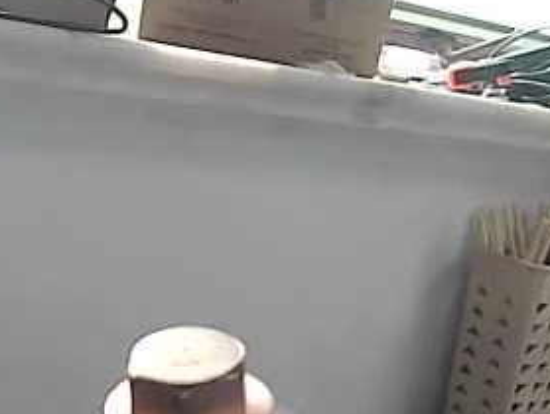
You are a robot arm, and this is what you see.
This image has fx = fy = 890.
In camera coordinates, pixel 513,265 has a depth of 65.5 centimetres.
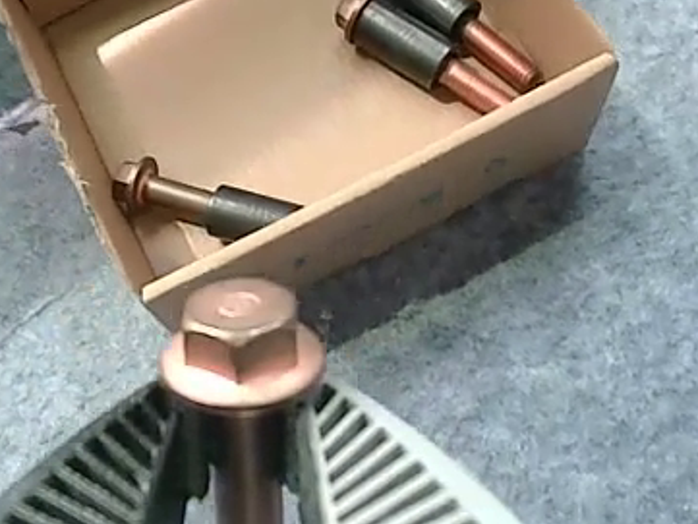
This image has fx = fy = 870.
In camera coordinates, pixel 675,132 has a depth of 30.3 centimetres.
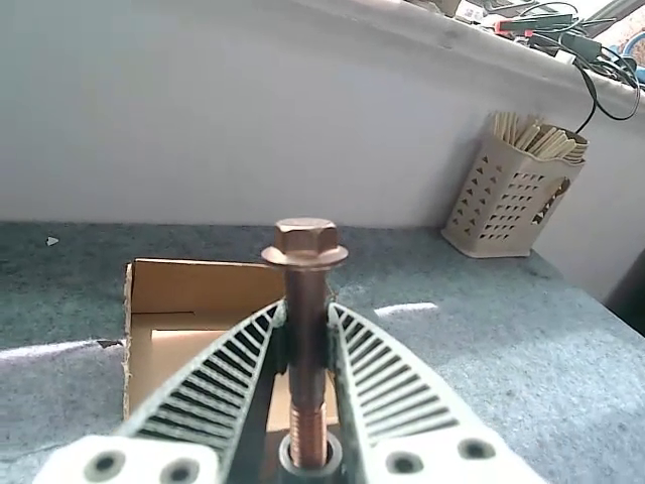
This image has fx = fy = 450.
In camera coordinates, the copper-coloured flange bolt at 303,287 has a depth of 11.2 centimetres.
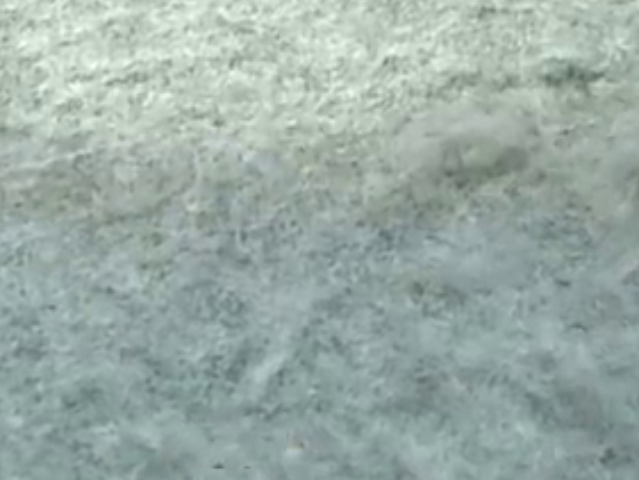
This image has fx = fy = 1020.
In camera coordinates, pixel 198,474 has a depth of 14.2 centimetres.
